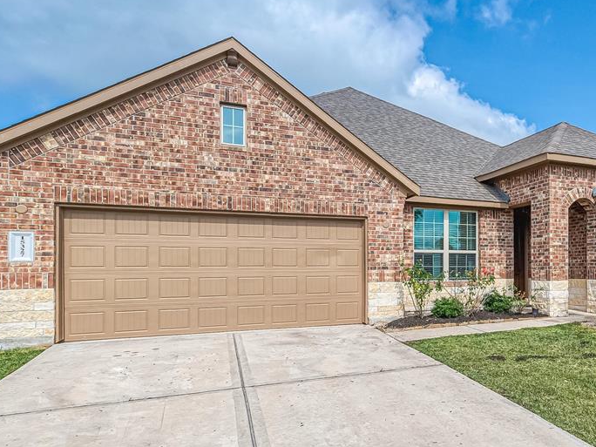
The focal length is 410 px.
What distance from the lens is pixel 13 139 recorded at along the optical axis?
8164mm

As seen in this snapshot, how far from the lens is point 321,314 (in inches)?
376

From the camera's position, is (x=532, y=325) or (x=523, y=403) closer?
(x=523, y=403)

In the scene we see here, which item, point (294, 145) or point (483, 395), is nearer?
point (483, 395)

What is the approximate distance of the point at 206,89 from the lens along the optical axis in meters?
8.95

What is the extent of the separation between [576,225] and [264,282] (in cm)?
970

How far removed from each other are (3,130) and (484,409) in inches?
353

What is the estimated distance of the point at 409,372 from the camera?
6.05 m

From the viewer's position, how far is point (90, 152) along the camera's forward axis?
8493 mm

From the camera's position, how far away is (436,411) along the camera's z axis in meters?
4.59

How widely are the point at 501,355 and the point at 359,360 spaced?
8.11ft

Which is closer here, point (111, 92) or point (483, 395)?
point (483, 395)

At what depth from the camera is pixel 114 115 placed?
8.58m

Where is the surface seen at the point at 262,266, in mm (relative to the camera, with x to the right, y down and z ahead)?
(-727, 916, 9252)

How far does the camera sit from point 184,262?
8.88 m

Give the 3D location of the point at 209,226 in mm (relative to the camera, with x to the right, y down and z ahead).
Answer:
(-1810, 59, 9037)

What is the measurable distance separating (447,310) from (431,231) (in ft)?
7.31

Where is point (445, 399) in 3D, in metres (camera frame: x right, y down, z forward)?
(1.79, 2.13, 4.93)

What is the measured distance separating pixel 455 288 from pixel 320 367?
20.1 ft

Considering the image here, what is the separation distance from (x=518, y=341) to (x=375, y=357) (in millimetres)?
3181

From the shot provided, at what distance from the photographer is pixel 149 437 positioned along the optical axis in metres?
4.31
